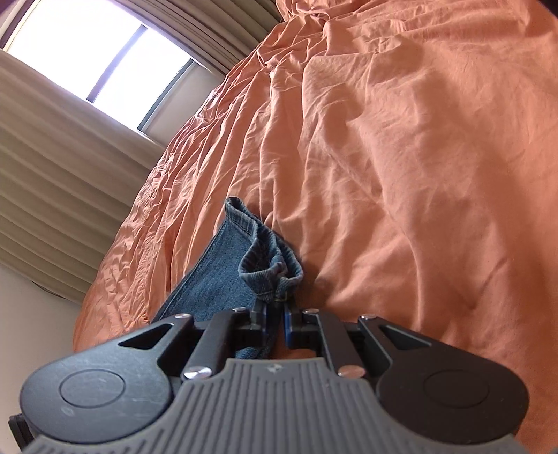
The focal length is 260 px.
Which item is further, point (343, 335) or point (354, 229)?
point (354, 229)

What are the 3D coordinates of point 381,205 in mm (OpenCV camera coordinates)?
(70, -18, 161)

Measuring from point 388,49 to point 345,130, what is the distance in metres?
0.130

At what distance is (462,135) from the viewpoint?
12.5 cm

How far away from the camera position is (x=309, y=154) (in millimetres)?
239

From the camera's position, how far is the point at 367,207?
17.0cm

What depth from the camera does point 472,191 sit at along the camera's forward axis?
4.36 inches

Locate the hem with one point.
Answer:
(269,269)

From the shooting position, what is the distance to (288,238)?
215 millimetres

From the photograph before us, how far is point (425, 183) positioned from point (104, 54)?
5.993 ft

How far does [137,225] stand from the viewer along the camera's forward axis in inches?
28.84

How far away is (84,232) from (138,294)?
4.555 ft

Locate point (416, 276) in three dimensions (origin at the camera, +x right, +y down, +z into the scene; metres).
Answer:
(0.076, 0.023, 0.123)

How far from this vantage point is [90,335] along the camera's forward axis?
65.4 cm

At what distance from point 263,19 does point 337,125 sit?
1558 millimetres

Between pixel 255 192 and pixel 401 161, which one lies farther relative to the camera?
pixel 255 192

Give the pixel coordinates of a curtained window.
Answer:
[101,52]

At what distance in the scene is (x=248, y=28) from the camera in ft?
3.922

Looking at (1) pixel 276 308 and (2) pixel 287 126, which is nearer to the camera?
(1) pixel 276 308
